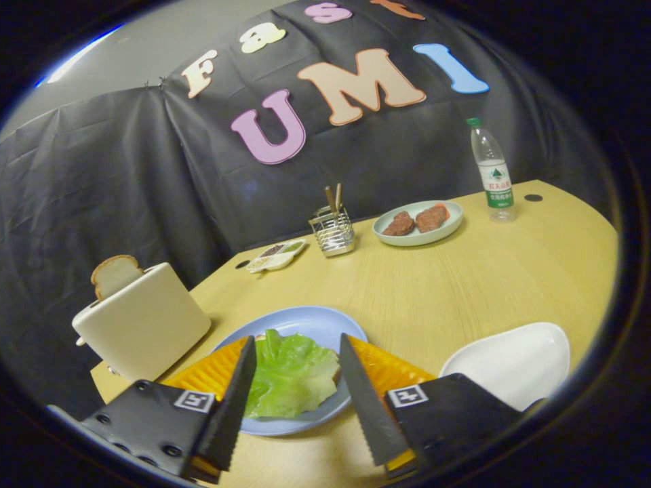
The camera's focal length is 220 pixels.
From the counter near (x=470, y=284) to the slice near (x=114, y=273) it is 20.5 inches.
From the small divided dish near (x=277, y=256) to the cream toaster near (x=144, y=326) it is 16.2 inches.
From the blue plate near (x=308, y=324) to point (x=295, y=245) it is 15.6 inches.
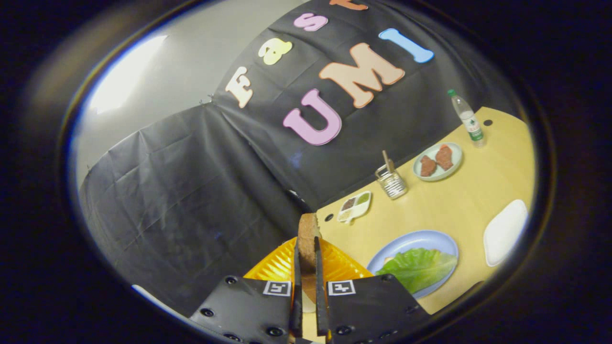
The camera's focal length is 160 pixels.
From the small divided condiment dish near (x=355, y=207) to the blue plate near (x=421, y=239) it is 15.3 inches.
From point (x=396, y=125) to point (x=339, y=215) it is 22.3 inches.
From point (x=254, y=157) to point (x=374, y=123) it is 30.5 inches.
